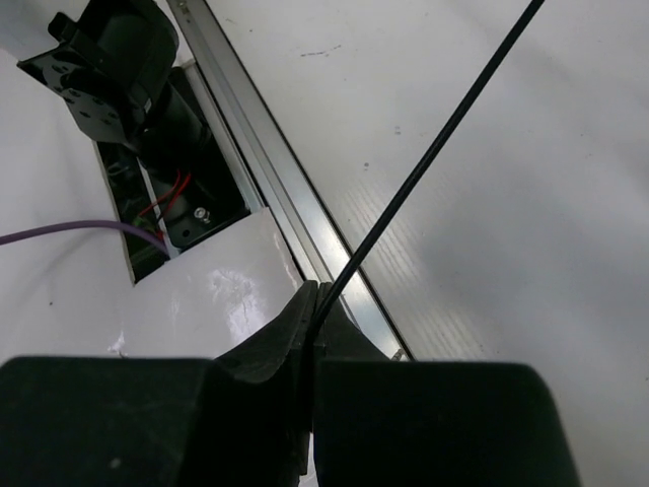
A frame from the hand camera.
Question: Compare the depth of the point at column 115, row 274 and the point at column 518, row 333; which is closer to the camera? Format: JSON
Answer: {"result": "point at column 518, row 333"}

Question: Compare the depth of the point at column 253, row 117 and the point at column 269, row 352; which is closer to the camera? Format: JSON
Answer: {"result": "point at column 269, row 352"}

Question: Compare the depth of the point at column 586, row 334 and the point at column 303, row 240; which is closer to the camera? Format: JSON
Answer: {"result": "point at column 586, row 334"}

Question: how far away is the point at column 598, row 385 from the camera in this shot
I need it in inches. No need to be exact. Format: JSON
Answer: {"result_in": 9}

